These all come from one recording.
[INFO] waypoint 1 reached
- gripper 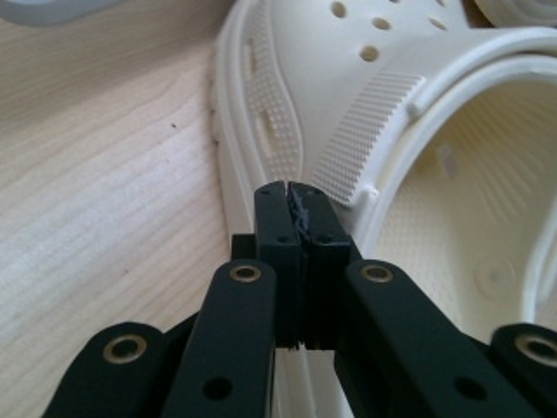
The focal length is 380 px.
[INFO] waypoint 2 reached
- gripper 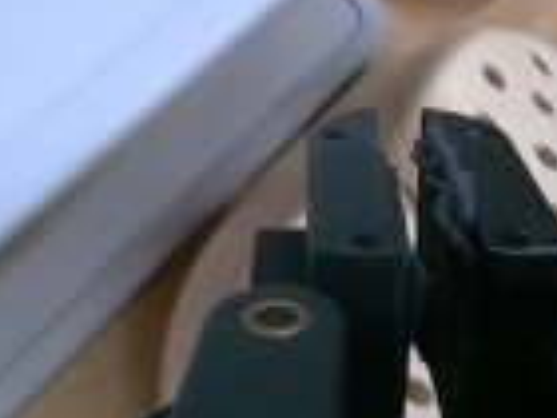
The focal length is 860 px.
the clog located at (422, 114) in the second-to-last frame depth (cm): 9.9
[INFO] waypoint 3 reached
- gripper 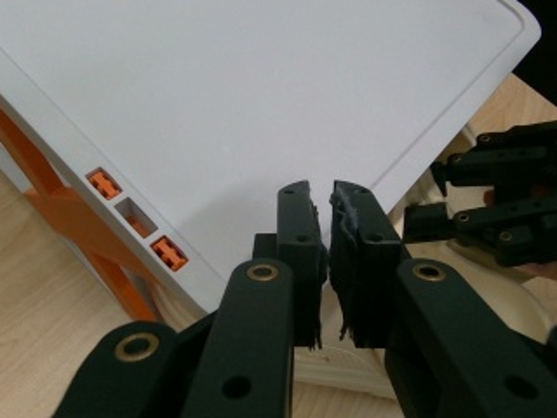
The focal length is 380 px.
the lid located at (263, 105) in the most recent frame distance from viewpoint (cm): 13.1
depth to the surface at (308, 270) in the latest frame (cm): 7.9
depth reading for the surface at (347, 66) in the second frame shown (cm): 33.5
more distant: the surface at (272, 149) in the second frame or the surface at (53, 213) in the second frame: surface at (272, 149) in the second frame
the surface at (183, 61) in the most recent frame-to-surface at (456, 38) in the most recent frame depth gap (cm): 4.9
